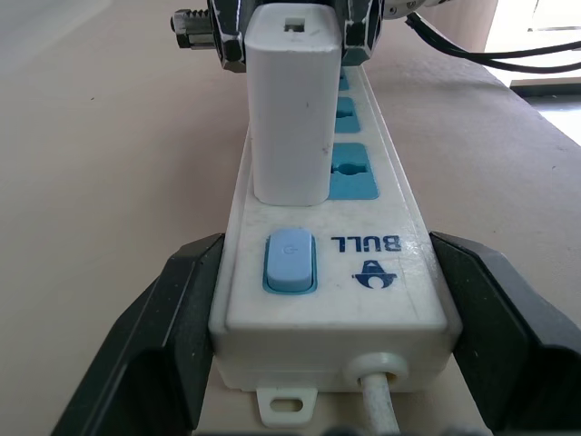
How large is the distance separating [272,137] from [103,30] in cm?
37.1

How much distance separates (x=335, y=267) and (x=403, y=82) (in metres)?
0.197

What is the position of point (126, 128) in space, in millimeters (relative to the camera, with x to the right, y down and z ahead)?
(-96, -54, 210)

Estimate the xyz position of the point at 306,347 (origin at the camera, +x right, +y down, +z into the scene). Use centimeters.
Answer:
(0.4, 2.9, 8.2)

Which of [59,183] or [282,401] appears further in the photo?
[59,183]

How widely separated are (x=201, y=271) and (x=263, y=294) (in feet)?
0.050

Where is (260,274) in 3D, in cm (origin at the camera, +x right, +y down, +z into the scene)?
(-0.7, 1.4, 8.8)

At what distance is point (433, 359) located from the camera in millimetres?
83

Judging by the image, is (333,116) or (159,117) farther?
(159,117)

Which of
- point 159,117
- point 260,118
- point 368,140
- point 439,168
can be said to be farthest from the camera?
point 159,117

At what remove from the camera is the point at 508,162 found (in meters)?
0.171

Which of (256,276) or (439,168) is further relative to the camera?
(439,168)

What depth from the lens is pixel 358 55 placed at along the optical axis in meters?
0.078

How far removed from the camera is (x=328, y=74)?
76mm

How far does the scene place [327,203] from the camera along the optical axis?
0.108 meters

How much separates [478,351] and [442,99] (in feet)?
0.621

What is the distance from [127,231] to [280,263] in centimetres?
8.7

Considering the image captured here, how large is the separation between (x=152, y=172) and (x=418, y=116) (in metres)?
0.150

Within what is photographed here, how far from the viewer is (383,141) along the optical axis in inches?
5.36

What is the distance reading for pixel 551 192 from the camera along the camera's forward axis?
6.03 inches

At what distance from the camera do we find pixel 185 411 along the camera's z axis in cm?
6.9

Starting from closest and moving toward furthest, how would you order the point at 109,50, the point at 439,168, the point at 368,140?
the point at 368,140 → the point at 439,168 → the point at 109,50

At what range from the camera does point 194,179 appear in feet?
0.557
